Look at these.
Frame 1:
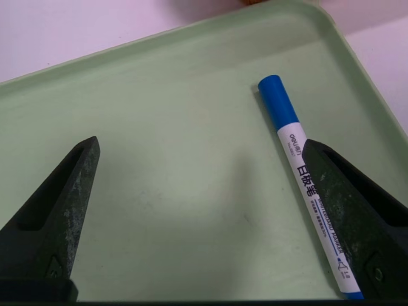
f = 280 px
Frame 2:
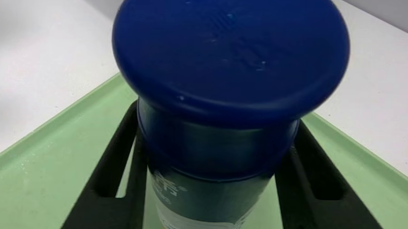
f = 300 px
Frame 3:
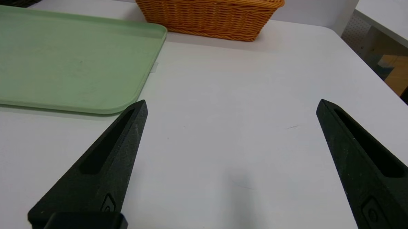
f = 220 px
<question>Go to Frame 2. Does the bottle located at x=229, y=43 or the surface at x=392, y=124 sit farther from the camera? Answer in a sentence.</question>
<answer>The farther one is the surface at x=392, y=124.</answer>
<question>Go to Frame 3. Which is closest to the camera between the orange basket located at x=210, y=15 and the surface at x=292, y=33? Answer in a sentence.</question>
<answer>The closer one is the orange basket located at x=210, y=15.</answer>
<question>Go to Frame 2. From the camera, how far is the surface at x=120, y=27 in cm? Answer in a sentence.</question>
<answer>I'd estimate 7.4 cm.</answer>
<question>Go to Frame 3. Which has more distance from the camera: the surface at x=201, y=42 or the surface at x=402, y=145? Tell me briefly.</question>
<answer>The surface at x=201, y=42.</answer>
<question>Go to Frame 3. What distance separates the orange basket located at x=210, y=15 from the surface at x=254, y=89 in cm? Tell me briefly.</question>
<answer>Around 18.5 cm, point to point.</answer>
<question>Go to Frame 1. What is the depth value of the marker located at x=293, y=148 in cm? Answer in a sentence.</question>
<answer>The camera is 17.7 cm from the marker located at x=293, y=148.</answer>
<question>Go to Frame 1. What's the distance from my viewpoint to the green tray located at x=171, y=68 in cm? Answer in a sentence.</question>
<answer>It's about 21.9 cm away.</answer>
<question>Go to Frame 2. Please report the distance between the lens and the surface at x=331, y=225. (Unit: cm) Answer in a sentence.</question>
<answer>It's roughly 7.7 cm from the lens.</answer>
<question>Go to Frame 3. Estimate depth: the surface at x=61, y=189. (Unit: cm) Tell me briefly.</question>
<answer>6.7 cm from the camera.</answer>
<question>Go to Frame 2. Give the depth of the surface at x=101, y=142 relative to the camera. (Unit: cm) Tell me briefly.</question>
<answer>Approximately 24.3 cm.</answer>
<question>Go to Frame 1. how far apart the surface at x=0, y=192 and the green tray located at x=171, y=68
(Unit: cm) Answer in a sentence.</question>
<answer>My estimate is 16.0 cm.</answer>
